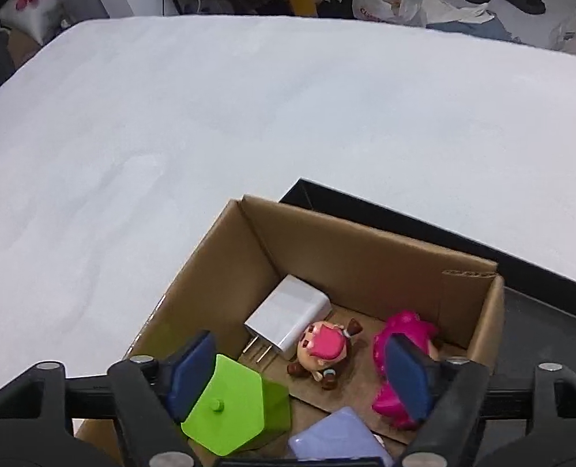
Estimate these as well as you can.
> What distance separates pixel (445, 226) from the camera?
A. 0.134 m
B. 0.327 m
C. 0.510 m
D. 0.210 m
B
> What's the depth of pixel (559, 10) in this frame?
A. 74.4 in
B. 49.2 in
B
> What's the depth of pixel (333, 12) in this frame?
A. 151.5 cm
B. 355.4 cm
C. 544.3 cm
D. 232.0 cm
A
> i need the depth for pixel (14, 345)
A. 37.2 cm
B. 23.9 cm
A
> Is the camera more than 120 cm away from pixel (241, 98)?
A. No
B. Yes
A
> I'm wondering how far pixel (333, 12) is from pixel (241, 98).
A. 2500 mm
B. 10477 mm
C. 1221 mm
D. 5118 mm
C
